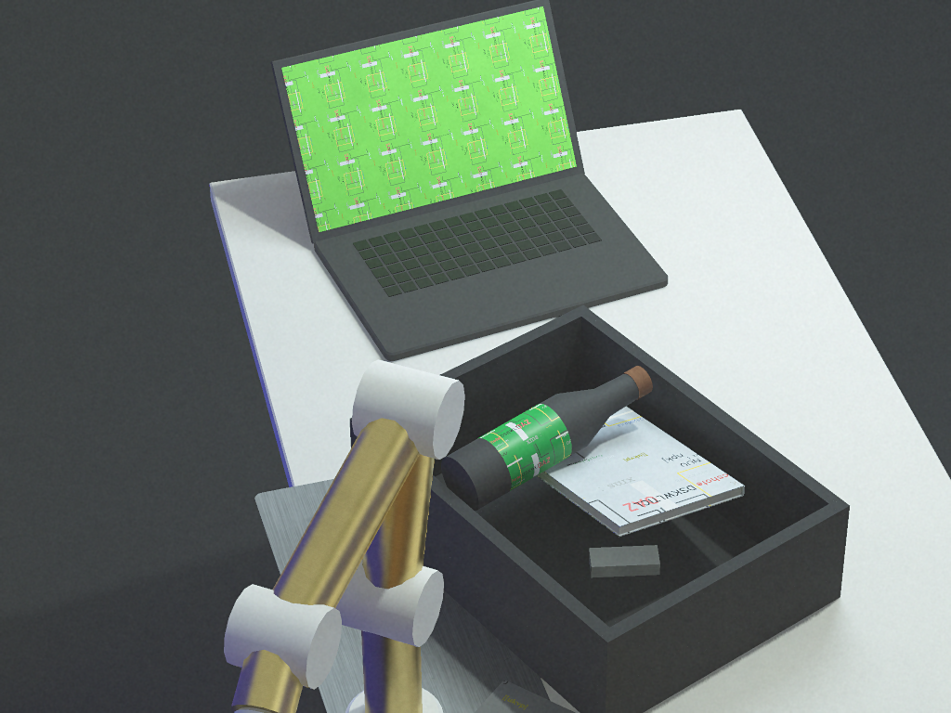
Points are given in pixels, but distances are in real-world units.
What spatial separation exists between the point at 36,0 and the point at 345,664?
281.5 cm

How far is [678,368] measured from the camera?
2.931 metres

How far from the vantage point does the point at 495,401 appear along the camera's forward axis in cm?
278.8

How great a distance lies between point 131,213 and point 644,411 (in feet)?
6.484

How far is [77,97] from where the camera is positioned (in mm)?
4860

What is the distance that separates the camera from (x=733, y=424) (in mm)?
2667

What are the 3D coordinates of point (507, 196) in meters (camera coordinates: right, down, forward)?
(0.038, -0.188, 3.165)

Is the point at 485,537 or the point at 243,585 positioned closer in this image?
the point at 485,537

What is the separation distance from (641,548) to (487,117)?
0.685 metres

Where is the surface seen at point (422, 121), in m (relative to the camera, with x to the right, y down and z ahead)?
(-0.062, -0.273, 3.127)

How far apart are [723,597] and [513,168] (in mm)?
815

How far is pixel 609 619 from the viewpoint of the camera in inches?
103.17

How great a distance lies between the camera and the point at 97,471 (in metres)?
4.057

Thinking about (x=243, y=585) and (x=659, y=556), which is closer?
(x=659, y=556)

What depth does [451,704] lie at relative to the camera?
2538 mm

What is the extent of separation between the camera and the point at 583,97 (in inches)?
190.89

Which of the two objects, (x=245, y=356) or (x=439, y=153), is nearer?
(x=439, y=153)
